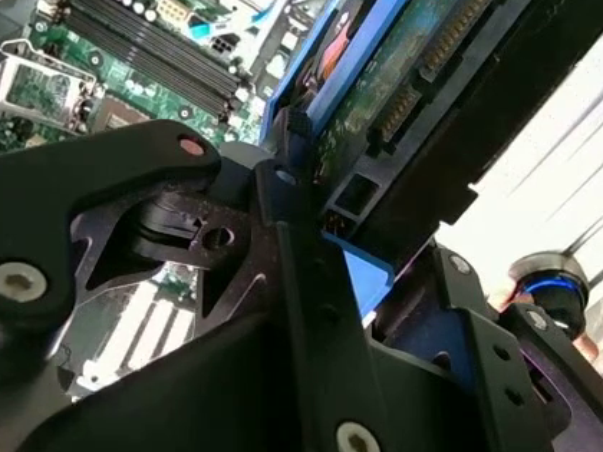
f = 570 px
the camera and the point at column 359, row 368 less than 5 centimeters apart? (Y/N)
N
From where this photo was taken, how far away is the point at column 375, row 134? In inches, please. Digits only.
4.5
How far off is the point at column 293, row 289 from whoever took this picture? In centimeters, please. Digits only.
8.4
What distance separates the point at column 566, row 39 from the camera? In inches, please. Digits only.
3.9
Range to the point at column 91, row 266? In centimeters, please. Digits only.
9.6
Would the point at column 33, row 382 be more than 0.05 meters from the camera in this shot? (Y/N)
Y
